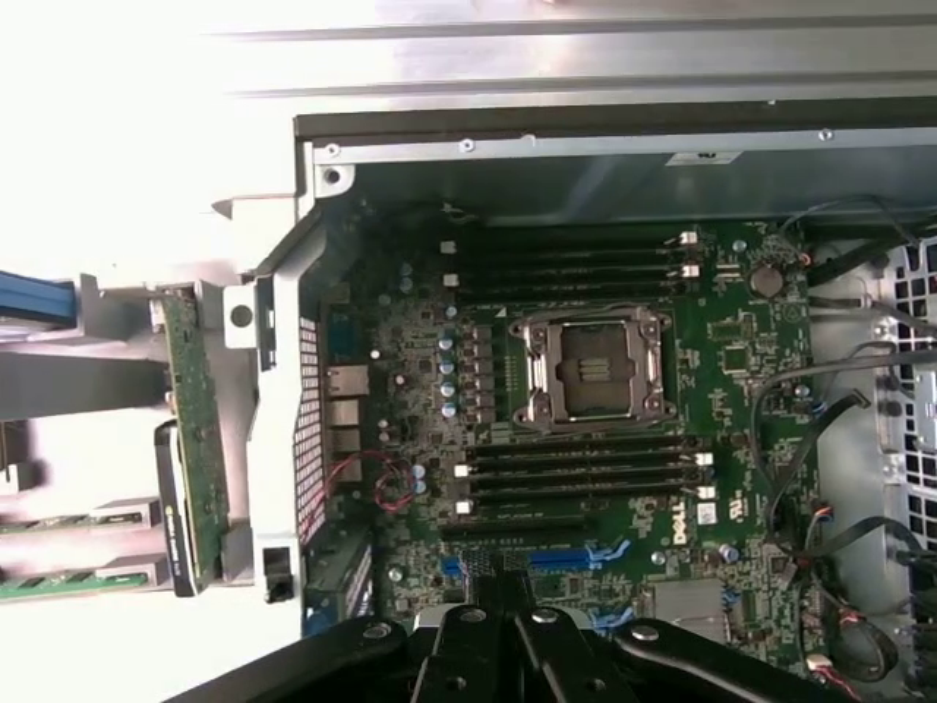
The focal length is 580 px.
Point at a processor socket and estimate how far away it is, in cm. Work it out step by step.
Position in the image: (593, 359)
Edges: (528, 372), (661, 365)
Size in the image = √((661 − 528)² + (372 − 365)²) = 133 px
True size ≈ 8.3 cm
Distance from the camera = focal length × true size ÷ size in the image = 580 × 8.3 ÷ 133 = 36.2 cm
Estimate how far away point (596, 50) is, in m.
0.381
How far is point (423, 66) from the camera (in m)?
0.380
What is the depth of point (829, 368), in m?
0.338
